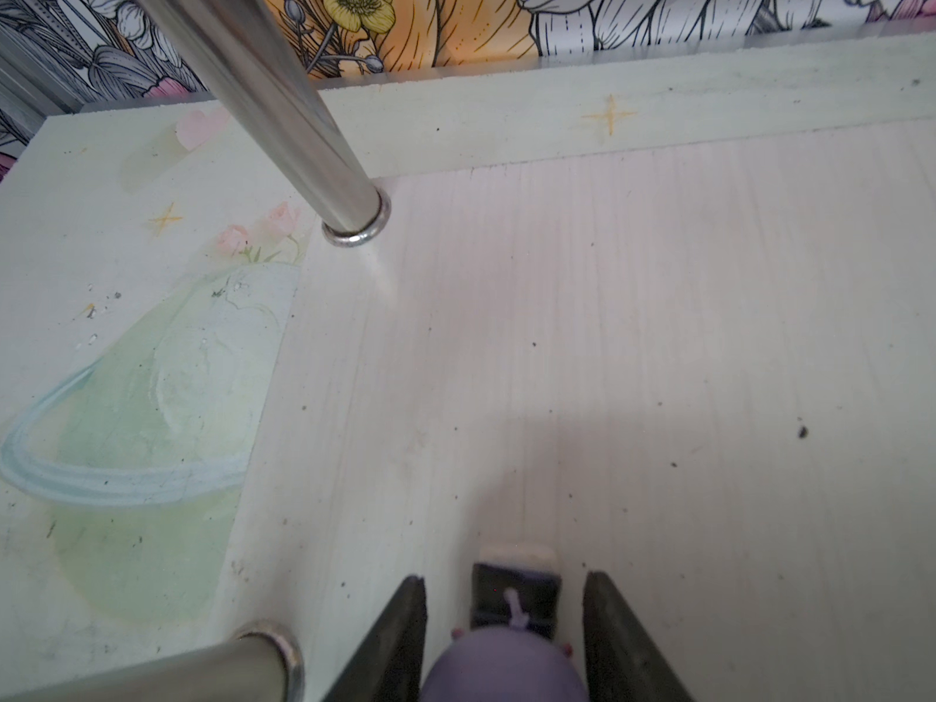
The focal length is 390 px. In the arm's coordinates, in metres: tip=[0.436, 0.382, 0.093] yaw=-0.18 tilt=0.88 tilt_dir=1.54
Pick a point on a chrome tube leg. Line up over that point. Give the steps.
Chrome tube leg: at (229, 40)
Going straight down, the gripper lands at: (500, 596)
Offset right in the image ~ -0.064 m
Offset up in the image ~ 0.128 m
Image right, in the arm's axes = (cos(yaw), sin(yaw)) = (cos(-0.18), sin(-0.18)) = (0.984, -0.179)
Image up, in the arm's axes = (-sin(yaw), cos(yaw)) = (0.179, 0.984)
Move = offset right * image right + offset up * image up = -0.064 * (0.984, -0.179) + 0.128 * (0.179, 0.984) = (-0.040, 0.137) m
New position = tip + move = (0.436, 0.382) + (-0.040, 0.137) = (0.396, 0.519) m
Length of the move = sqrt((-0.040)**2 + 0.137**2) = 0.143 m
Lined up before moving (within 0.02 m)? 0.143 >= 0.02, so no
